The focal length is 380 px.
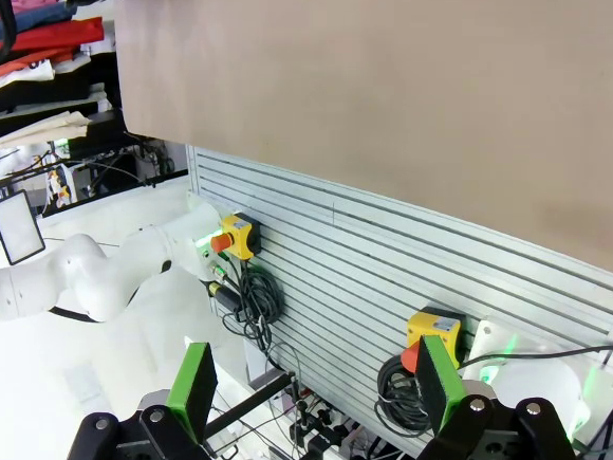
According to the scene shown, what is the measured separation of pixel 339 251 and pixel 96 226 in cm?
81.3

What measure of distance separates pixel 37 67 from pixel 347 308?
174.0 centimetres

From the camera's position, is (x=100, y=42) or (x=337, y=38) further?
(x=100, y=42)

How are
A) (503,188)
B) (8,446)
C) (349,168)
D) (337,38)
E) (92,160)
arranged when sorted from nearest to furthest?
(503,188)
(337,38)
(349,168)
(8,446)
(92,160)

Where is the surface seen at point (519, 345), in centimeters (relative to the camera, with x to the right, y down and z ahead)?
(30.2, 16.2, 46.8)

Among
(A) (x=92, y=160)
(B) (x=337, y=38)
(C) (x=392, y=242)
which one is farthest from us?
(A) (x=92, y=160)

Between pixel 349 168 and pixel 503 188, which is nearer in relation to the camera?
pixel 503 188

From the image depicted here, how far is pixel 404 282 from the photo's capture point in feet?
1.965

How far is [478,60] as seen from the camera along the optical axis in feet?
0.915

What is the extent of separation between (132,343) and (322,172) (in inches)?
68.93

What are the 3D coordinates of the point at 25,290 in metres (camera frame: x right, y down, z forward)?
(-0.577, 0.121, 0.631)

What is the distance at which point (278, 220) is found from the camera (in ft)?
2.587

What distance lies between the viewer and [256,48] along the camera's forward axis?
1.526 ft

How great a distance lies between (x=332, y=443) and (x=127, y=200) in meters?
0.926

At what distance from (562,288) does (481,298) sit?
12.4 centimetres

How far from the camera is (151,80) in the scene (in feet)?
2.347

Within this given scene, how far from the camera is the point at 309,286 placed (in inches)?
31.08

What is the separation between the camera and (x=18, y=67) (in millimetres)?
1301

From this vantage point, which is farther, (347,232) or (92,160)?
(92,160)

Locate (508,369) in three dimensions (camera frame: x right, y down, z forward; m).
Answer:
(0.278, 0.191, 0.452)

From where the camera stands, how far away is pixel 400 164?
37.5 cm

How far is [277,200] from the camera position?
2.529 feet

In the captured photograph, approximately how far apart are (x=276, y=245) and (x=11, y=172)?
2772 mm
